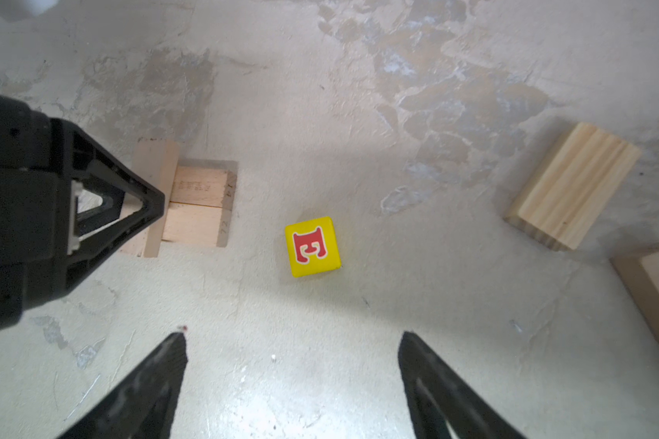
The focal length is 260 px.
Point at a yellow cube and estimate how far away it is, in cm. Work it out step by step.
Location: (311, 236)
Opposite edges: (288, 252), (336, 241)
Apparent size = √((336 - 288)² + (252 - 241)²) = 49 px
True size ≈ 2.8 cm
Distance from the camera = focal length × true size / apparent size = 260 × 2.8 / 49 = 14.9 cm
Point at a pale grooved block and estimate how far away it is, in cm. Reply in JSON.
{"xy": [586, 166], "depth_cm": 13.5}
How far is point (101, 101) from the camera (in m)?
0.237
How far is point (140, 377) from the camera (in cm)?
7.2
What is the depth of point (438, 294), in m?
0.152
